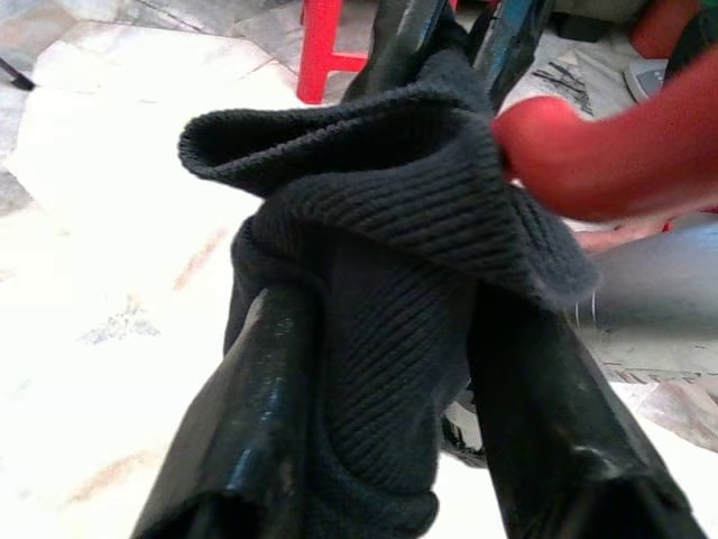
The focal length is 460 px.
From where the picture was taken, the surface at x=54, y=193 is about 848mm away.
The surface at x=297, y=82 and the surface at x=28, y=367 are 791mm apart.
Along the camera's viewing axis, the surface at x=28, y=367 is 704mm out.
Seen from the camera, the surface at x=297, y=82 lies at a depth of 1073mm.
The surface at x=496, y=275 sits 60mm from the camera.
